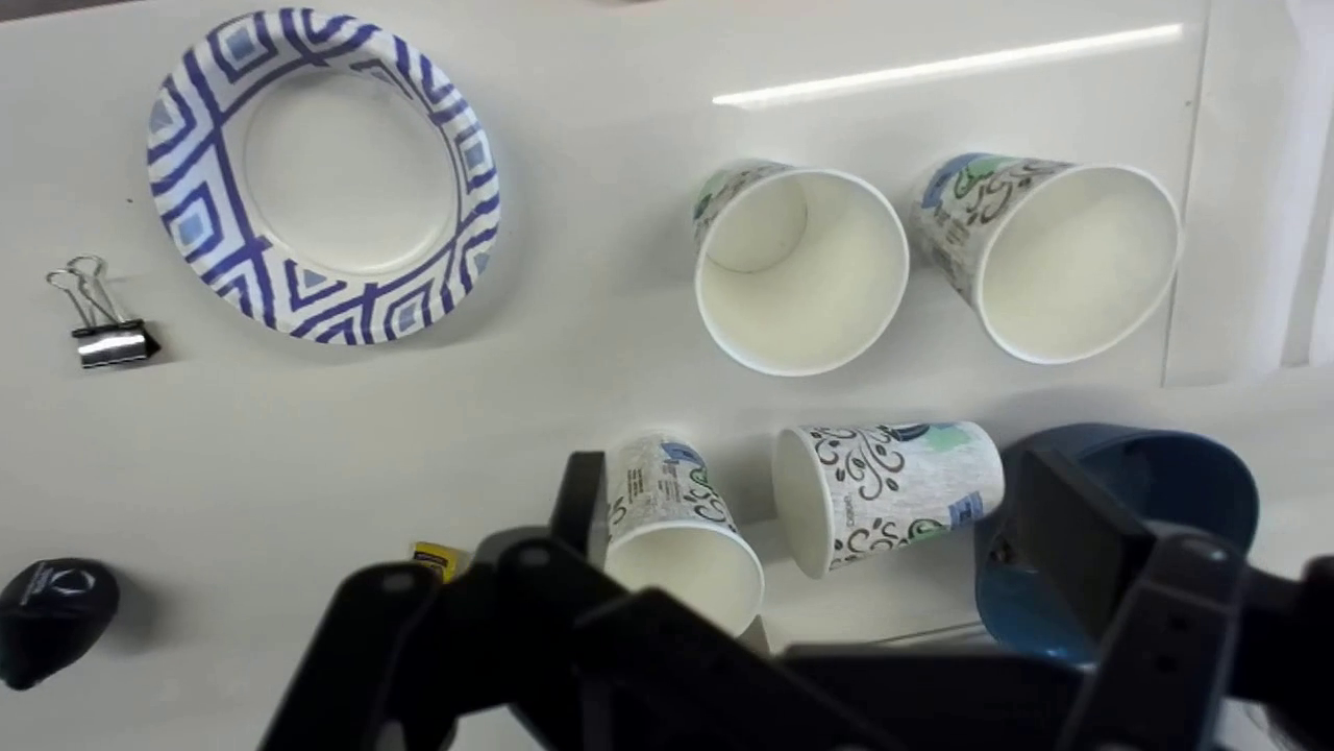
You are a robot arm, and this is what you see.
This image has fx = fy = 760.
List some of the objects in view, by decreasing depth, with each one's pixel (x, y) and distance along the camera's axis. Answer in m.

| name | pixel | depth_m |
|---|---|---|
| dark blue bowl | [1178, 478] | 0.491 |
| black binder clip | [104, 338] | 0.393 |
| blue patterned paper plate | [324, 177] | 0.380 |

